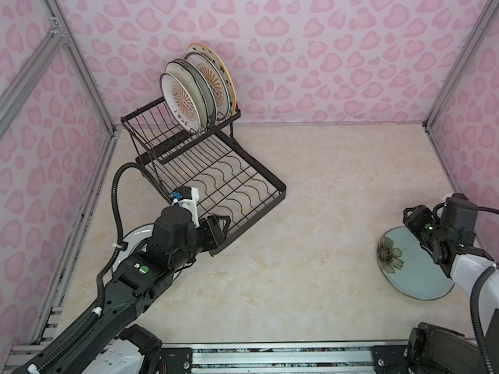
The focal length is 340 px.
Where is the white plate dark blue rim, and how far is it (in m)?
(203, 83), 0.823 m
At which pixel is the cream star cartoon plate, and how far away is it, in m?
(192, 49), 0.901 m
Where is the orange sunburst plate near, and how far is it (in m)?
(178, 103), 0.959 m
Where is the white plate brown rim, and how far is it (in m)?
(175, 69), 0.835 m
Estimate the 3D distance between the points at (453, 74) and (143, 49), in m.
0.988
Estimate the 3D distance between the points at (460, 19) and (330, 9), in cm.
37.7
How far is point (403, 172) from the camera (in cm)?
109.9
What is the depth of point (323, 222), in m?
0.981
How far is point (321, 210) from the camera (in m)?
1.012
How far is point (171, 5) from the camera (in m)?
0.931
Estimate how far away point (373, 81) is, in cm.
112.6
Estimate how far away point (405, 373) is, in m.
0.735
